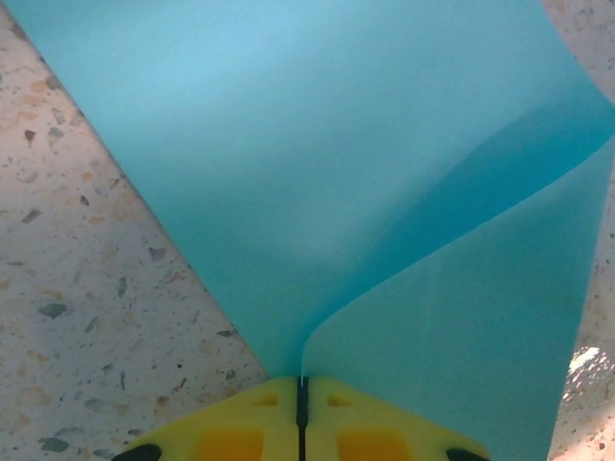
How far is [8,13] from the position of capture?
0.07m

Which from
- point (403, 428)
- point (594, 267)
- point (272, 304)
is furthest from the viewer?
point (594, 267)

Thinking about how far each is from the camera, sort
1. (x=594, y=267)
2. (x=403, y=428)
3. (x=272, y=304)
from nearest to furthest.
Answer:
(x=403, y=428) → (x=272, y=304) → (x=594, y=267)

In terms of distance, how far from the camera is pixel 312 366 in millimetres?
94

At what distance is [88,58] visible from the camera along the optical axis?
0.250ft

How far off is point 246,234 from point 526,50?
0.253ft

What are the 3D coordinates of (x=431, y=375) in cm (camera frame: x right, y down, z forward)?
(2.9, 3.5, 10.3)

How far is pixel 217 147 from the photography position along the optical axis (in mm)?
84

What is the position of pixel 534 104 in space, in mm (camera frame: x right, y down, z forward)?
(54, -30, 104)

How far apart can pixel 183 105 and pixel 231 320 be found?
1.70 inches

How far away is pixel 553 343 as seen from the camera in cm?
11.2

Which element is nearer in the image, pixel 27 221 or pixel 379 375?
pixel 27 221

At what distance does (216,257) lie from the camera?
0.09 meters

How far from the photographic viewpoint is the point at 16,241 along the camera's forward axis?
76 millimetres

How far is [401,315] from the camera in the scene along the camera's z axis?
0.323 feet

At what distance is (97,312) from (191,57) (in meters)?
0.05

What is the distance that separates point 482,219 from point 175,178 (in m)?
0.07

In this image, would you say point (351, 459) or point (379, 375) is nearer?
point (351, 459)

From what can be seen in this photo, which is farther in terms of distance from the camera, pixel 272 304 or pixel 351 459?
pixel 272 304

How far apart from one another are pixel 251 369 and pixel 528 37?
0.320 feet

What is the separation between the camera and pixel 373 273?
0.10 m

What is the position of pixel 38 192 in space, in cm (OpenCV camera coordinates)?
(-4.8, -0.7, 7.6)

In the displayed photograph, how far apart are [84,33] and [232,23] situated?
0.03m
